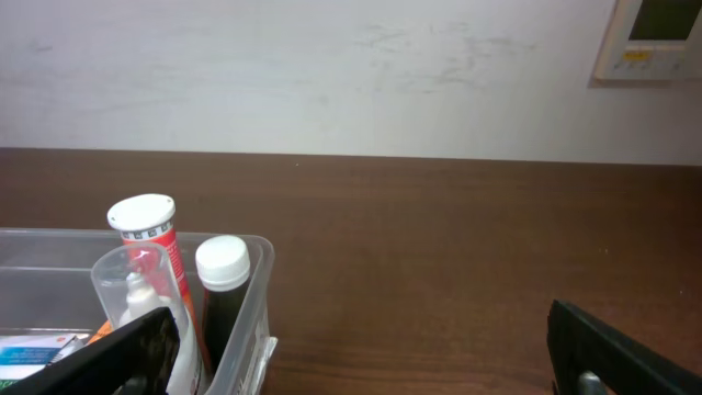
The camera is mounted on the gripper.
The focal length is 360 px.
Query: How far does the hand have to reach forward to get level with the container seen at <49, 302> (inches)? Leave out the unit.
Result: 6.6
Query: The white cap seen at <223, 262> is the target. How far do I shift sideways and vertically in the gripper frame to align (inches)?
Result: 2.8 left, 1.9 down
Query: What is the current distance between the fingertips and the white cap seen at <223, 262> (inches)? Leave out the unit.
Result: 5.1
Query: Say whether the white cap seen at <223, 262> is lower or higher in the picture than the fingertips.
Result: higher
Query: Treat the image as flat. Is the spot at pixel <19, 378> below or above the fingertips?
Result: below
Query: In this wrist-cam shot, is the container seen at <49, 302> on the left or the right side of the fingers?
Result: left
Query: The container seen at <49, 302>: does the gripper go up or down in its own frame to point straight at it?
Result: down
